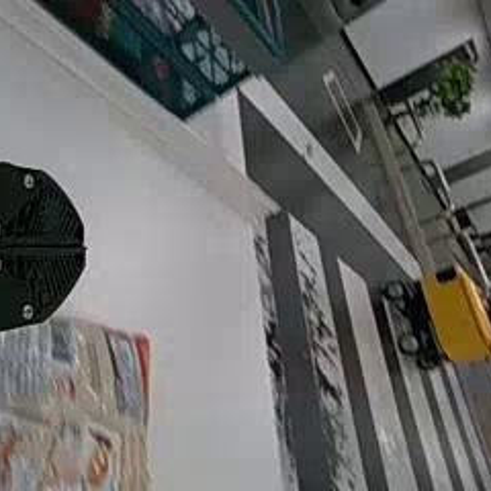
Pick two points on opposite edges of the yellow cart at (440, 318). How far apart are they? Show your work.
Real size ≈ 74.9 cm
Edges: (428, 276), (453, 360)
Size in pixels = sqrt((453 - 428)^2 + (360 - 276)^2) = 88 px
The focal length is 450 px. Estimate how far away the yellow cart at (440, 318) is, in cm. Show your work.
Depth = focal length * real size / size in pixels = 450 * 74.9 / 88 = 383.0 cm
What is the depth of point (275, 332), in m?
2.153
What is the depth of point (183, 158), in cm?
52.6
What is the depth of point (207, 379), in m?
0.424
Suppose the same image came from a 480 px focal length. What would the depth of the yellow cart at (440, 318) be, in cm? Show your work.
Depth = focal length * real size / size in pixels = 480 * 74.9 / 88 = 408.5 cm
